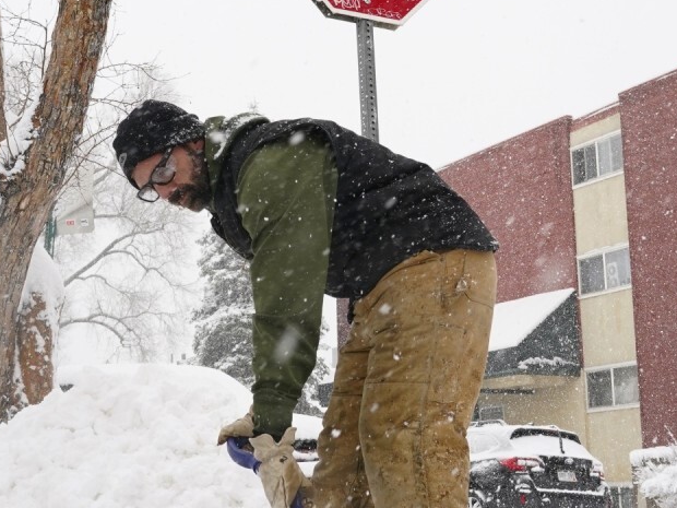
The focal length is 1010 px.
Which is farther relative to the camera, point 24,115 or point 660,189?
point 660,189

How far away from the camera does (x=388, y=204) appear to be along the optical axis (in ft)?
9.97

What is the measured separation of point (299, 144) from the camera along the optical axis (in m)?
2.92

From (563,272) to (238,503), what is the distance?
1839 cm

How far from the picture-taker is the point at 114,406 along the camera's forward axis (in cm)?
726

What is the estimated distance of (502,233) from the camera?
24.9 m

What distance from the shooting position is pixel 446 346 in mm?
2902

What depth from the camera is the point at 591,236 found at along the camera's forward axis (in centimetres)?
2313

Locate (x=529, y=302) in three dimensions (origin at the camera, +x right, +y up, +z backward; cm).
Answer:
(439, -111, -2393)

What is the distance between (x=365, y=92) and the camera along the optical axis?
15.1 feet

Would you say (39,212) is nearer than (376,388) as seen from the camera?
No

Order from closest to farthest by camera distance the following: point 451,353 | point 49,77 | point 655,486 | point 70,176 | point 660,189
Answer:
point 451,353
point 49,77
point 70,176
point 655,486
point 660,189

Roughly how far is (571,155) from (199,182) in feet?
70.9

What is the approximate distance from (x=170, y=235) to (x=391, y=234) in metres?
28.2

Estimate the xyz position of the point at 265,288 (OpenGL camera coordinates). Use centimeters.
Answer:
(-20, -10, -275)

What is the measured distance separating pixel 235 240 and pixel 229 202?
0.65 ft

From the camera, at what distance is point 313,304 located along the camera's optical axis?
8.98ft

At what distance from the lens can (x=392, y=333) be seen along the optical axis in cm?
297

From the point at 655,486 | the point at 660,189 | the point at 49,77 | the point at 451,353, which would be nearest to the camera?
the point at 451,353

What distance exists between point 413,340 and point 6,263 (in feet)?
18.4

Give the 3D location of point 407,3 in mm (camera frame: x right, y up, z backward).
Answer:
(347, 1265, -5144)

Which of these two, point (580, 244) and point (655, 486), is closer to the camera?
point (655, 486)

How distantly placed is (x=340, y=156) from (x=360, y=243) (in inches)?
10.6
